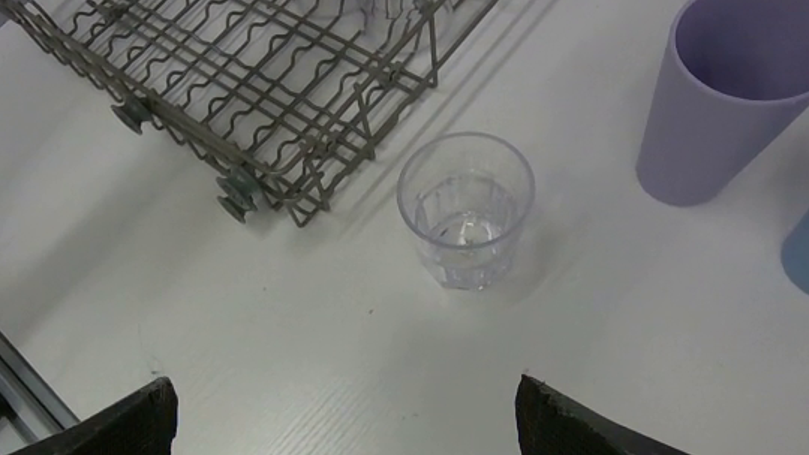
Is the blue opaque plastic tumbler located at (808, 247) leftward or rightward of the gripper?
right
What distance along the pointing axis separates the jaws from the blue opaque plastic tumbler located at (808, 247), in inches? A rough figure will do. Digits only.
7
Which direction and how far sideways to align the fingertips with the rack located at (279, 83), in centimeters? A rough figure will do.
left by 6
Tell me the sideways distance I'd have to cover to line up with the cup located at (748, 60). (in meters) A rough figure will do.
right by 0.25
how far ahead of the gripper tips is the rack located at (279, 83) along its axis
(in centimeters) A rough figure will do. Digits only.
41
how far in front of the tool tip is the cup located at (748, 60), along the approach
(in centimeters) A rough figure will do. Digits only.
27
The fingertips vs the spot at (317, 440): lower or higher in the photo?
higher
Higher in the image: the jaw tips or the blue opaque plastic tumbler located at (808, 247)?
the blue opaque plastic tumbler located at (808, 247)
